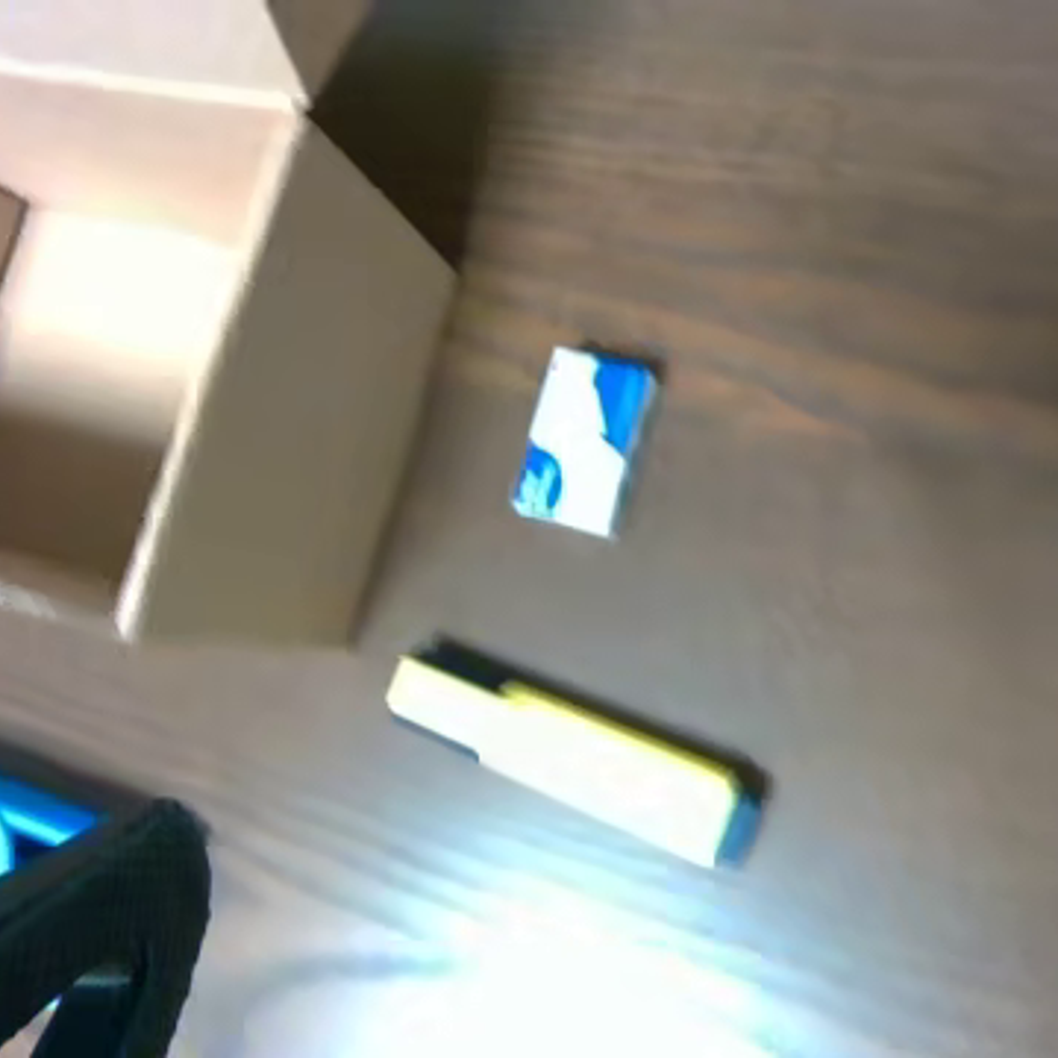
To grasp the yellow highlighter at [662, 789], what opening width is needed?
2.7 centimetres
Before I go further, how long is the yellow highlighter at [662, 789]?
11.7 centimetres
